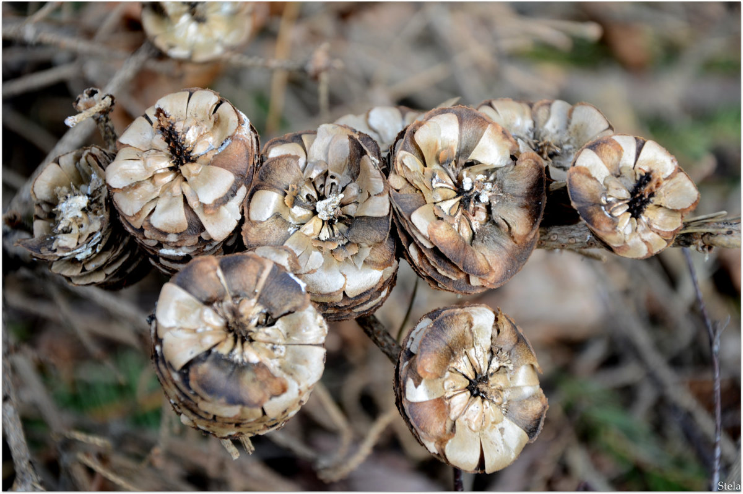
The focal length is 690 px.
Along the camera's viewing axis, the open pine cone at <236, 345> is 106mm out.
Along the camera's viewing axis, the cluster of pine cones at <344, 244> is 119mm out.
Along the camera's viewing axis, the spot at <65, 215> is 126mm out.
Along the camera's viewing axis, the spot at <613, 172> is 121mm out.
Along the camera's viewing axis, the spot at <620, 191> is 118mm out.
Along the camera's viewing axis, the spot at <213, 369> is 104mm out.
